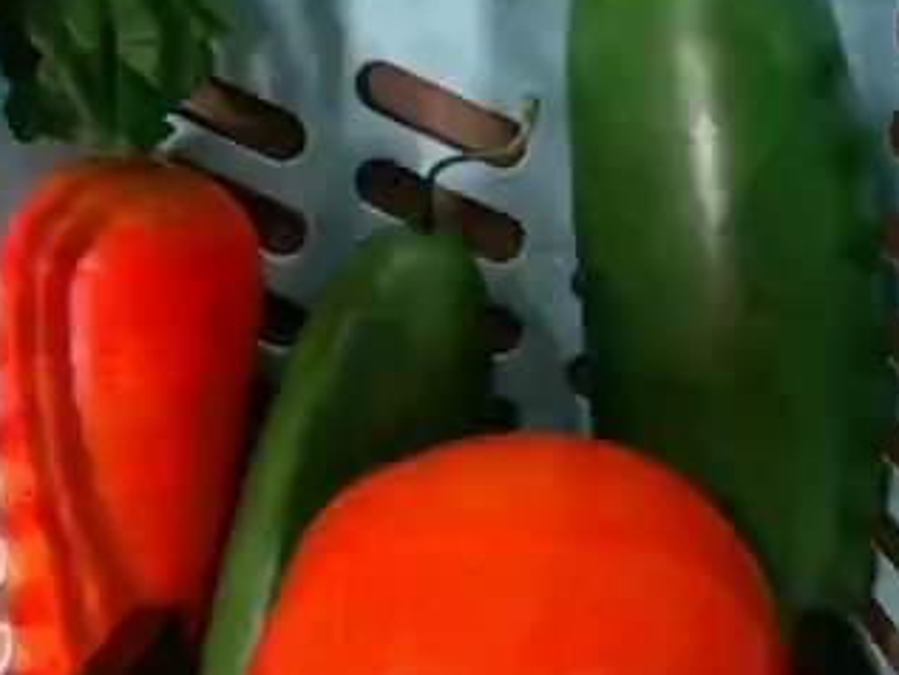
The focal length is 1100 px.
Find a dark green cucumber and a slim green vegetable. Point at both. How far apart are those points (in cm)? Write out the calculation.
Dark green cucumber: at (727, 165), depth ≈ 16.7 cm
Slim green vegetable: at (387, 378), depth ≈ 17.7 cm
Offset across the image ≈ 6.3 cm
Depth offset = 17.7 − 16.7 = 1.0 cm
Straight-line distance = √(offset across the image² + depth offset²) = √(6.3² + 1.0²) = 6.4 cm
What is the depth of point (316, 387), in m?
0.176
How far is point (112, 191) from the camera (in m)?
0.169
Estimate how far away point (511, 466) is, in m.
0.142
